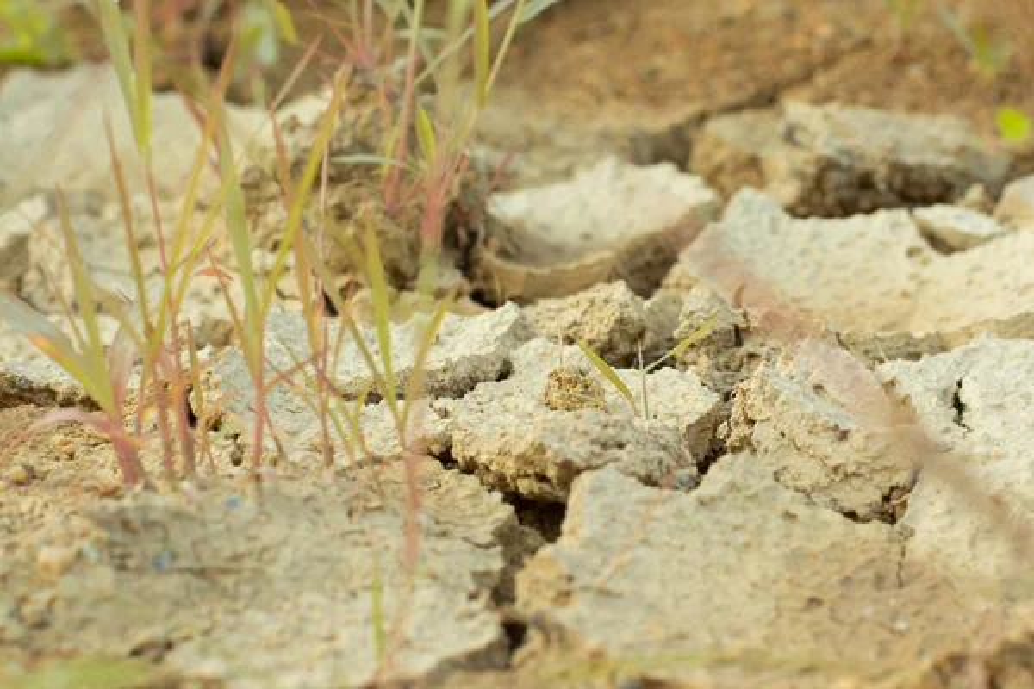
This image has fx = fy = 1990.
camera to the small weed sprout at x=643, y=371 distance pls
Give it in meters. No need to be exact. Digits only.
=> 0.43
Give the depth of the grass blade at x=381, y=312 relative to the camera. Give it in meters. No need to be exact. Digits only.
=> 0.37
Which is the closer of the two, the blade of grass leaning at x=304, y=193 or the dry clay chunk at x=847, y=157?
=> blade of grass leaning
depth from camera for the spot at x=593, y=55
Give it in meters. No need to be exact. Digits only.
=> 0.78
